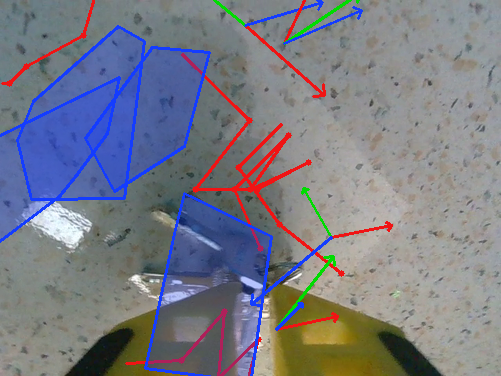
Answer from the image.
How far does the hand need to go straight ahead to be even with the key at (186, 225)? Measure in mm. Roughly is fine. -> Looks like 7 millimetres.
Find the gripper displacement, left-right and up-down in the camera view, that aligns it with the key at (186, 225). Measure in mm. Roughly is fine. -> 20 millimetres to the left and 22 millimetres up should do it.
